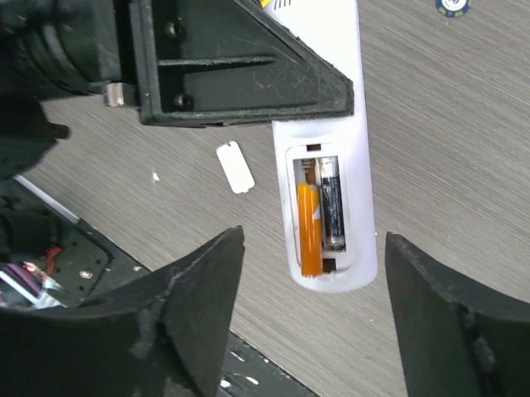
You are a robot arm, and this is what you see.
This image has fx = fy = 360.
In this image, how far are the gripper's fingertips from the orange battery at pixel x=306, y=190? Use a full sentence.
Measured from the fingertips, the orange battery at pixel x=306, y=190 is 2.5 centimetres away.

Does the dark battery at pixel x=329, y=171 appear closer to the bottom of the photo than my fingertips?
No.

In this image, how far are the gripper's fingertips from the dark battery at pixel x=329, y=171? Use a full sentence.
Measured from the fingertips, the dark battery at pixel x=329, y=171 is 3.3 centimetres away.

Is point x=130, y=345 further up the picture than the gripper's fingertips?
No.

